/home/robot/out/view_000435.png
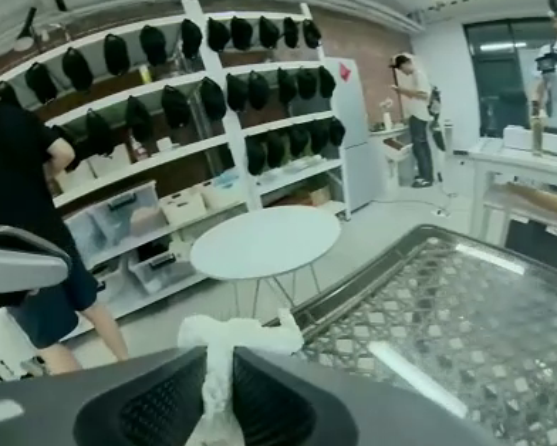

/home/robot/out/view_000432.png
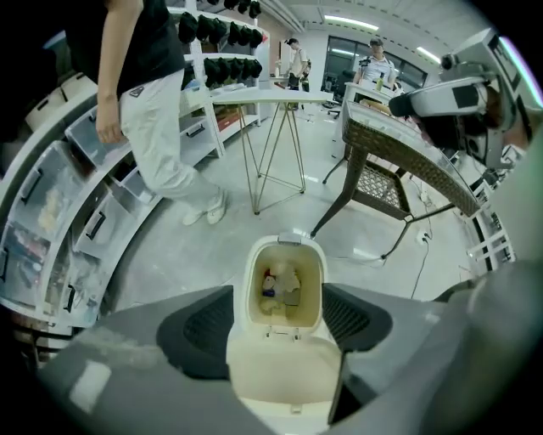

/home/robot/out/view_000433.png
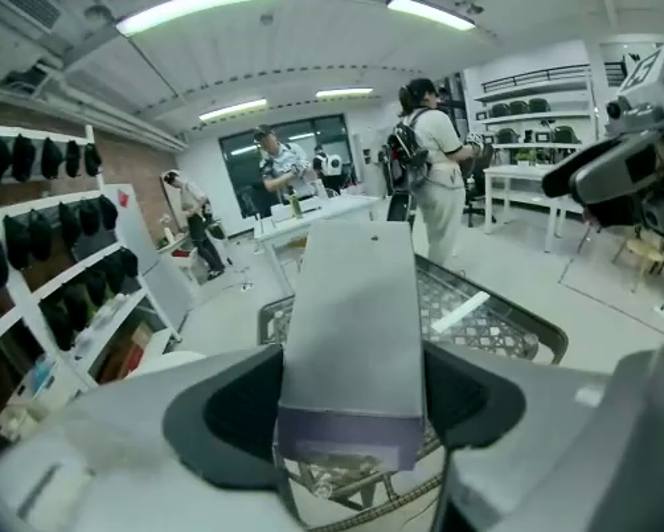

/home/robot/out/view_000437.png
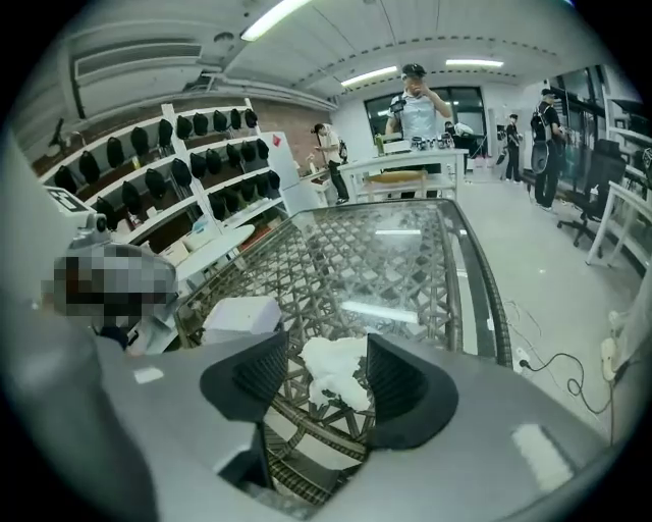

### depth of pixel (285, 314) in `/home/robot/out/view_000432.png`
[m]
0.51 meters.

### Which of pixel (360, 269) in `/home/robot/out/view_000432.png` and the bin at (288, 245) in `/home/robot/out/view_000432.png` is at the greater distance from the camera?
Pixel (360, 269) in `/home/robot/out/view_000432.png`.

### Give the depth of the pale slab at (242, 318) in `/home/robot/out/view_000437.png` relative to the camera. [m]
0.18 meters.

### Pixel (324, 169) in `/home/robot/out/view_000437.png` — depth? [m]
2.90 meters.

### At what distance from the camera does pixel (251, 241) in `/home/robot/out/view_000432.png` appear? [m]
0.78 meters.

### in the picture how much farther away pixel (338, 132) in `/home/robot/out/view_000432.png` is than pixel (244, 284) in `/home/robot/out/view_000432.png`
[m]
1.12 meters.

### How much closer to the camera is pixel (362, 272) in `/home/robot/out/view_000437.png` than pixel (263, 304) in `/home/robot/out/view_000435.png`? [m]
1.03 meters.

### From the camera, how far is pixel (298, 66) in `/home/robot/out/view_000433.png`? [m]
2.30 meters.

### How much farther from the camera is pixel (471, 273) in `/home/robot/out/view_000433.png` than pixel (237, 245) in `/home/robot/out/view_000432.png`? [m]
0.77 meters.

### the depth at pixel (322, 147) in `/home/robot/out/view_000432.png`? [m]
1.41 meters.

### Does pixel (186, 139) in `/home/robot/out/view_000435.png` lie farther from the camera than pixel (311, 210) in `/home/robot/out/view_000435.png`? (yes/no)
Yes.

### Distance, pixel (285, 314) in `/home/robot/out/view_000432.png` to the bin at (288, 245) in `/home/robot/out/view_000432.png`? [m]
0.38 meters.

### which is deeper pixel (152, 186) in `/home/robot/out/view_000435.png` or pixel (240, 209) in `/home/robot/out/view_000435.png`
Pixel (240, 209) in `/home/robot/out/view_000435.png`.

